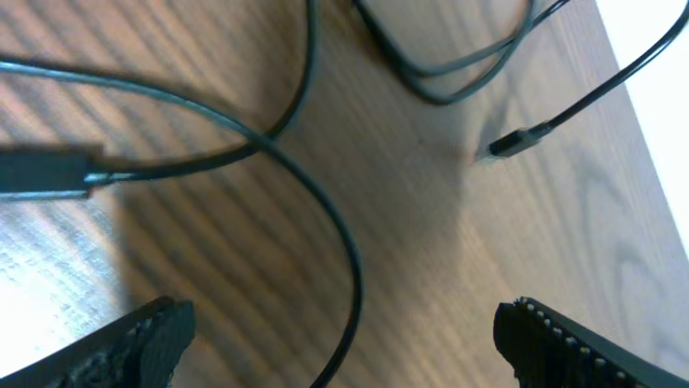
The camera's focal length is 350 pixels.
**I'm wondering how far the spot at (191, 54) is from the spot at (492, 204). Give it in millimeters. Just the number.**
177

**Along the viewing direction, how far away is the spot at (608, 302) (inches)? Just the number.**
11.1

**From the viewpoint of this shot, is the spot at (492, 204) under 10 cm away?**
no

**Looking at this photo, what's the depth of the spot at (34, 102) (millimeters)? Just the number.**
108

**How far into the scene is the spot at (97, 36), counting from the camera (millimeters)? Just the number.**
115

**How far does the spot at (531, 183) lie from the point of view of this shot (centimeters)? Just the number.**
23.0

